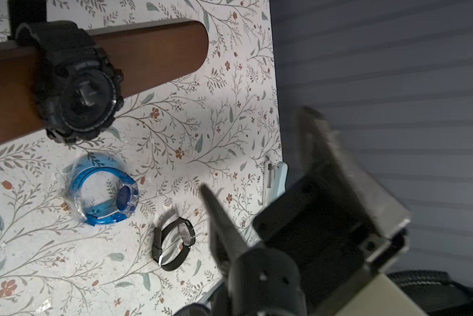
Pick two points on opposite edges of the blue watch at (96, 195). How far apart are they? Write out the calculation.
Real size ≈ 7.5 cm
Endpoints: (70, 195), (138, 195)
Size in pixels = 138 − 70 = 68 px
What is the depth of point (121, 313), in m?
0.368
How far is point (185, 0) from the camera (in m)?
0.463
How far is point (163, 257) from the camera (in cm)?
42.6
